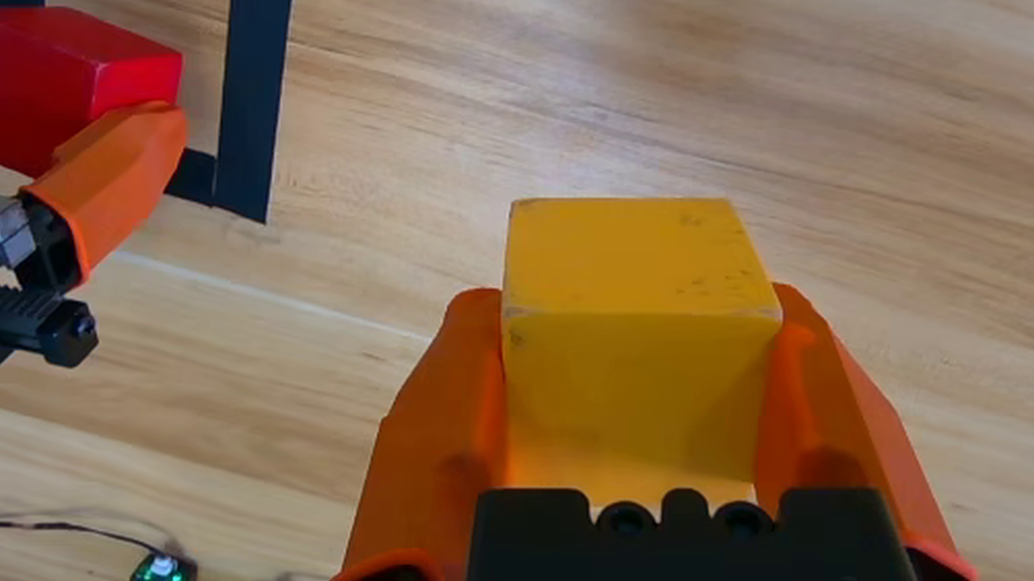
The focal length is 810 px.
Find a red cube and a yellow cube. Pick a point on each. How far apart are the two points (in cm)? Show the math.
Red cube: pixel (42, 71), depth ≈ 21.8 cm
Yellow cube: pixel (641, 312), depth ≈ 12.0 cm
Gap across the image ≈ 16.8 cm
Depth gap = 21.8 - 12.0 = 9.8 cm
Total distance = √(gap across the image² + depth gap²) = √(16.8² + 9.8²) = 19.4 cm
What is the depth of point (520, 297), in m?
0.122
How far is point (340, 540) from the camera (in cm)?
35.1
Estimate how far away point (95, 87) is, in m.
0.219
